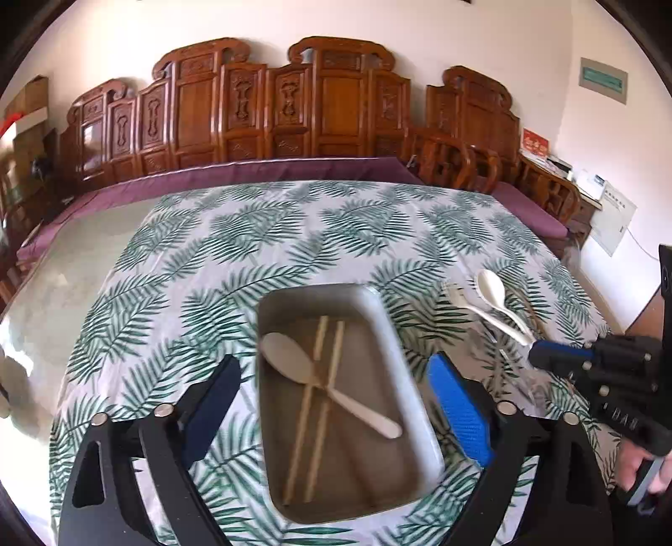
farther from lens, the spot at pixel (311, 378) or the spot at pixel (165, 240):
spot at pixel (165, 240)
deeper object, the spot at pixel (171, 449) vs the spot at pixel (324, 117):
spot at pixel (324, 117)
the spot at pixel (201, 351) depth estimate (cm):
25
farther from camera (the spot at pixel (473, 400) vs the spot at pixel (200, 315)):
spot at pixel (200, 315)
